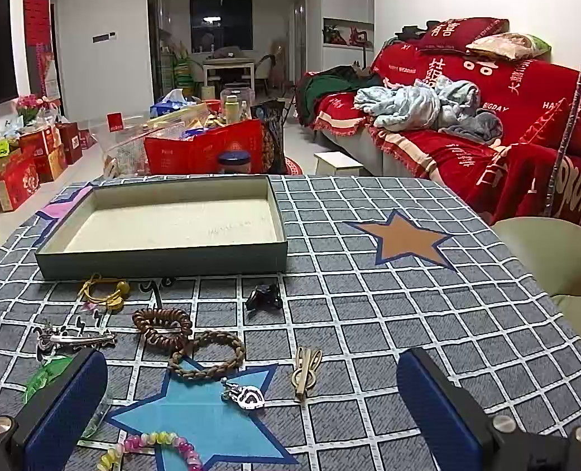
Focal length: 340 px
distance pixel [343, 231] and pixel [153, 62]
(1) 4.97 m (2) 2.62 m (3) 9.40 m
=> 1
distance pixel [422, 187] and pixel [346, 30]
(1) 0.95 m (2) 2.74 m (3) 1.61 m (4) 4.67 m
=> 4
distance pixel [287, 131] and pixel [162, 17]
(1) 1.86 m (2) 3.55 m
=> 2
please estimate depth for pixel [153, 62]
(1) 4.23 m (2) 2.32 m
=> 1
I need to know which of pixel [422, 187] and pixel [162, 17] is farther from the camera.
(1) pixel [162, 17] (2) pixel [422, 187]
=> 1
